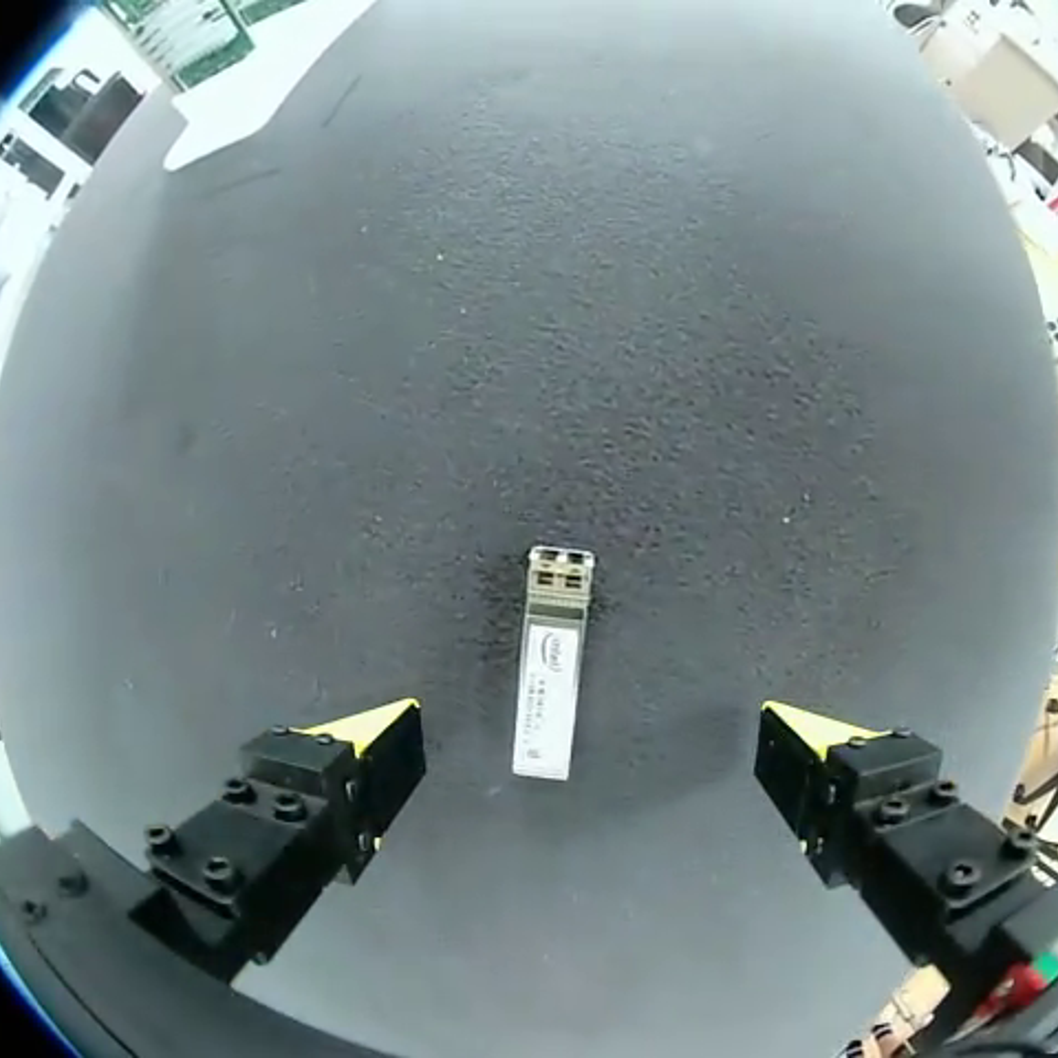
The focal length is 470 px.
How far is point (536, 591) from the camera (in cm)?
9.9
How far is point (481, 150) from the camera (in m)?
0.107
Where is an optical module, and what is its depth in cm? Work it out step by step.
Pixel: (556, 691)
Edge pixels: (521, 660), (580, 665)
Size in the image = √((580 - 521)² + (665 - 660)²) = 59 px
Physical size ≈ 1.3 cm
Depth = focal length · physical size / size in the image = 470 · 1.3 / 59 = 10.4 cm
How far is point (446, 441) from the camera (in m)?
0.104
